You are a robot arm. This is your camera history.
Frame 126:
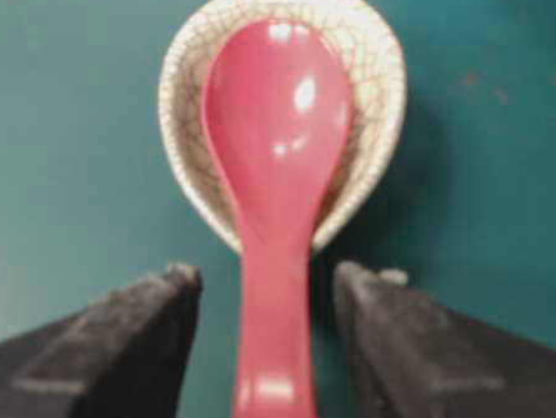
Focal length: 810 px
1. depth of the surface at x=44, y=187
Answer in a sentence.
The distance between the lens and the surface at x=44, y=187 is 0.225 m.
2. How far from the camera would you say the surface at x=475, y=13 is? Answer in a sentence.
In this image, the depth of the surface at x=475, y=13 is roughly 0.259 m.
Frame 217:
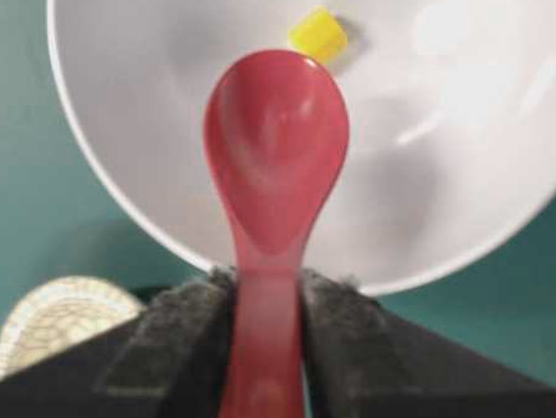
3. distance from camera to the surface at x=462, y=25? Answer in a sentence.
The scene depth at the surface at x=462, y=25 is 0.263 m.
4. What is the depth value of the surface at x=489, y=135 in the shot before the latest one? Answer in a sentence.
The distance between the lens and the surface at x=489, y=135 in the shot before the latest one is 0.230 m.
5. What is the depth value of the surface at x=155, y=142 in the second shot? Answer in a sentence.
The image puts the surface at x=155, y=142 in the second shot at a depth of 0.239 m.
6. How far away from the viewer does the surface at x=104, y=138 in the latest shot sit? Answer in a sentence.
The image puts the surface at x=104, y=138 in the latest shot at a depth of 0.225 m.
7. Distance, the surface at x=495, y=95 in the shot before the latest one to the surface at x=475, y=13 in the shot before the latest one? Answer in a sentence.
In the real scene, the surface at x=495, y=95 in the shot before the latest one and the surface at x=475, y=13 in the shot before the latest one are separated by 0.035 m, point to point.
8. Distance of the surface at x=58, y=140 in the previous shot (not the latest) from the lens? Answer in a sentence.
Looking through the camera, the surface at x=58, y=140 in the previous shot (not the latest) is about 0.235 m away.
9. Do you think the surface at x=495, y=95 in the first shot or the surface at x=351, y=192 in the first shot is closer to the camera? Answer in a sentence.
Of the surface at x=495, y=95 in the first shot and the surface at x=351, y=192 in the first shot, the one in front from the camera's view is the surface at x=351, y=192 in the first shot.
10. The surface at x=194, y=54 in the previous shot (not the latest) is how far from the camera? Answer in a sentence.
Measured from the camera, the surface at x=194, y=54 in the previous shot (not the latest) is 0.216 m away.
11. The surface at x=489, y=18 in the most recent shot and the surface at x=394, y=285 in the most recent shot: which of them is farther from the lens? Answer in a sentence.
Of the surface at x=489, y=18 in the most recent shot and the surface at x=394, y=285 in the most recent shot, the camera is farther from the surface at x=489, y=18 in the most recent shot.
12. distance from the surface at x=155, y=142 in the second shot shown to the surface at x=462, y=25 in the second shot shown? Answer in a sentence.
The vector from the surface at x=155, y=142 in the second shot shown to the surface at x=462, y=25 in the second shot shown has a length of 0.105 m.
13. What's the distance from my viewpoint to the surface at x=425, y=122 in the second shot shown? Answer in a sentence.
Along the camera's viewing axis, the surface at x=425, y=122 in the second shot shown is 0.262 m out.
